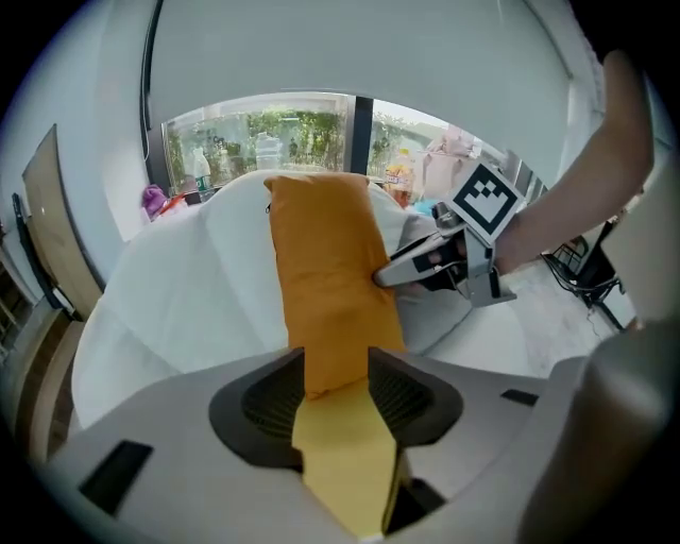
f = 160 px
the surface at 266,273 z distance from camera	25.9 centimetres.
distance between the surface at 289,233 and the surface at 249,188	17.4 centimetres.
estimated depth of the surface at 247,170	69.1 centimetres.
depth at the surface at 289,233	21.1 centimetres.
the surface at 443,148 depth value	53.9 centimetres.
